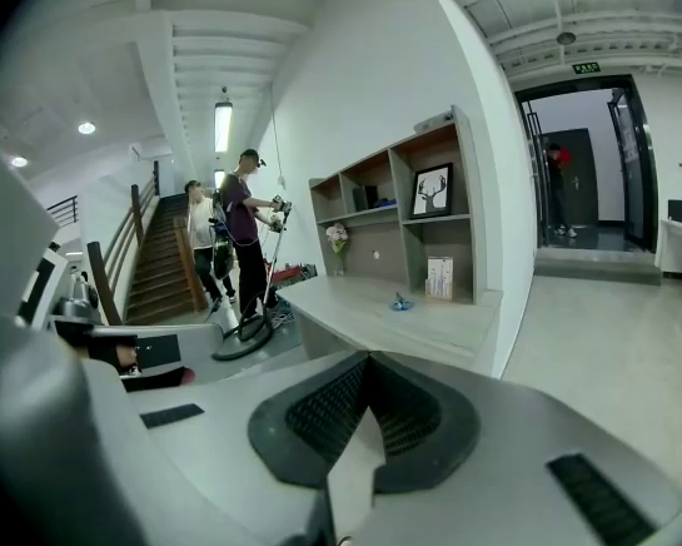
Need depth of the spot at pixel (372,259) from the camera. I'd estimate 101.5cm.
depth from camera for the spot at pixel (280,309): I'd estimate 170.9cm.
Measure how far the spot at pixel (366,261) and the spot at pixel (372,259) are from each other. Roughly 5.3cm in a straight line.
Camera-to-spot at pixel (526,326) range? Its depth is about 108.7cm.
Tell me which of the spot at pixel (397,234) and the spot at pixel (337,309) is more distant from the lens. It would be the spot at pixel (397,234).
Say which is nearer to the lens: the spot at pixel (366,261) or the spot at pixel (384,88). The spot at pixel (384,88) is closer to the camera.
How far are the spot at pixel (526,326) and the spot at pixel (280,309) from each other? Around 213.1cm.
